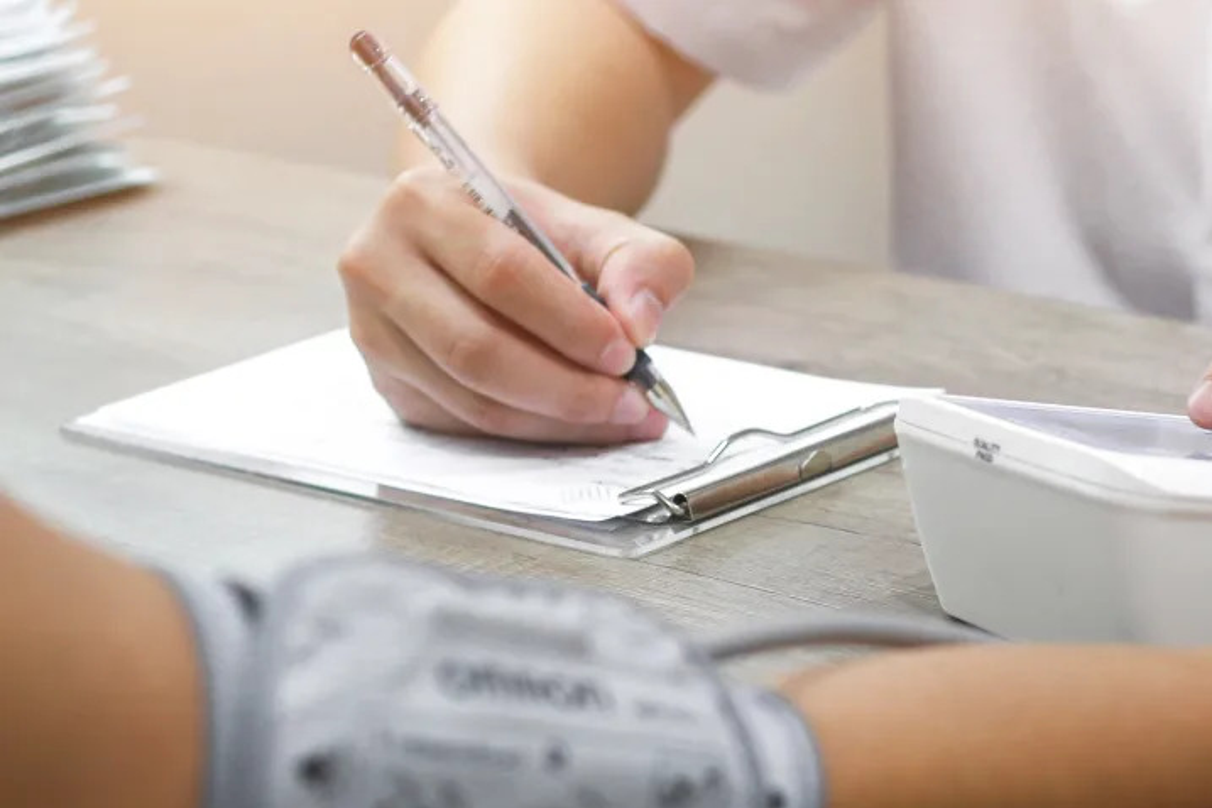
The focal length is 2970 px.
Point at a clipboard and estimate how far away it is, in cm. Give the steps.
Position in the image: (651, 502)
Endpoints: (70, 435), (895, 455)
Apparent span = √((895 − 70)² + (455 − 435)²) = 825 px
Actual span ≈ 24.7 cm
Depth = focal length × actual span / apparent span = 2970 × 24.7 / 825 = 88.9 cm
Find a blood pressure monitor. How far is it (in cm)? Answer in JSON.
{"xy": [1155, 523], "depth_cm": 74.1}
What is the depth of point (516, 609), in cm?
60.7
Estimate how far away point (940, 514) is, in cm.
79.4
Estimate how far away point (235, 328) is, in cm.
106.5
